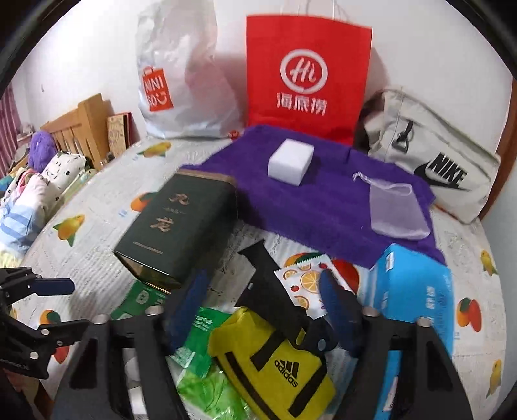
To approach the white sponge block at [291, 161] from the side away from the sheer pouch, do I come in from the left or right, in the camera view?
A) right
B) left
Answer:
B)
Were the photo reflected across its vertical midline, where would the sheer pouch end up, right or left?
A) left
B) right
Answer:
A)
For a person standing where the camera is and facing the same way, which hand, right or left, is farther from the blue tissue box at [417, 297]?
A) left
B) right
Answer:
A)
